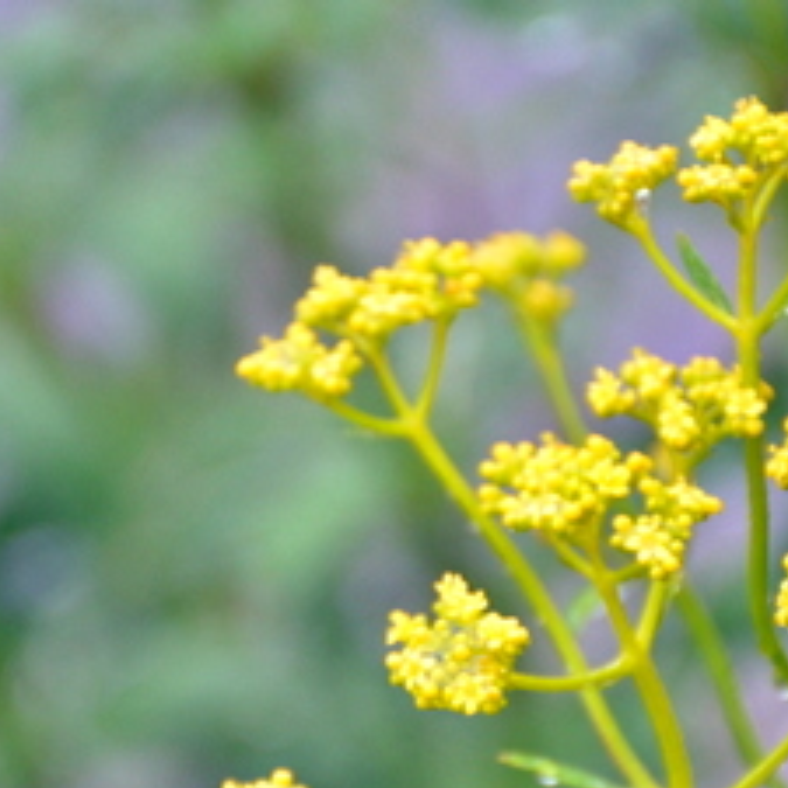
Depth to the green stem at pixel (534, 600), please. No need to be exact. 237 mm
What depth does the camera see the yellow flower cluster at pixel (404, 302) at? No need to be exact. 239 mm
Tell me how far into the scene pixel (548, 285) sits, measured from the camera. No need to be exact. 272 mm
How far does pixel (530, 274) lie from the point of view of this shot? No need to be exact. 268 mm
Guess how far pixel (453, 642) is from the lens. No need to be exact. 225 mm
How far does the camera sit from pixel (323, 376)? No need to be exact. 238 mm
